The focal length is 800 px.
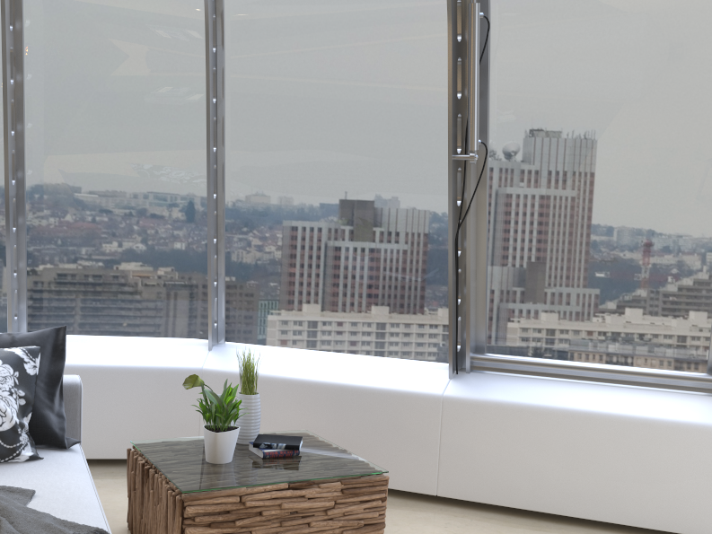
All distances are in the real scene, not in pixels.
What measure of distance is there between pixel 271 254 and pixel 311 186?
0.55m

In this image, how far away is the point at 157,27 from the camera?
4.81 m

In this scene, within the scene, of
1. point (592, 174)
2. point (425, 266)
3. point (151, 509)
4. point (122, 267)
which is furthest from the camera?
point (122, 267)

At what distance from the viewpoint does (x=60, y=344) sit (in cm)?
384

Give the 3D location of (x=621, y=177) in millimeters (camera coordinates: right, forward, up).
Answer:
(1438, 4345, 485)

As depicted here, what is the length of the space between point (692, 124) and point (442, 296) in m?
1.68

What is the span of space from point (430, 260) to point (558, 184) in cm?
88

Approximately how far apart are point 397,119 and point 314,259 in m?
1.05

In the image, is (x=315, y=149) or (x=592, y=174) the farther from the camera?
(x=315, y=149)

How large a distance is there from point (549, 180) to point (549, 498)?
1743 mm

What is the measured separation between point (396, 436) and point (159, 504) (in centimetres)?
160

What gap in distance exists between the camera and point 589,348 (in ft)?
15.3

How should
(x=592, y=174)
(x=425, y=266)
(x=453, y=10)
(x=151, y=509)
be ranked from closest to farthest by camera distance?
(x=151, y=509), (x=453, y=10), (x=592, y=174), (x=425, y=266)

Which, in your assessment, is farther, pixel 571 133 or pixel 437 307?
pixel 437 307

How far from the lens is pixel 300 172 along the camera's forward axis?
4.96 meters

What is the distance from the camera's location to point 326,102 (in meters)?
4.78

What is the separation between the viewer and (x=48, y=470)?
3.19 meters

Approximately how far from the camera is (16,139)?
482 centimetres

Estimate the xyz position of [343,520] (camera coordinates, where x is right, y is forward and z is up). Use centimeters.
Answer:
(-5, 345, -111)

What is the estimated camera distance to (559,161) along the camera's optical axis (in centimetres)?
443

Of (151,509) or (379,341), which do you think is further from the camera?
(379,341)

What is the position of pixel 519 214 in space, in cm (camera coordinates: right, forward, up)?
(94, 458, 30)

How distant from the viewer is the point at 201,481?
3.26m
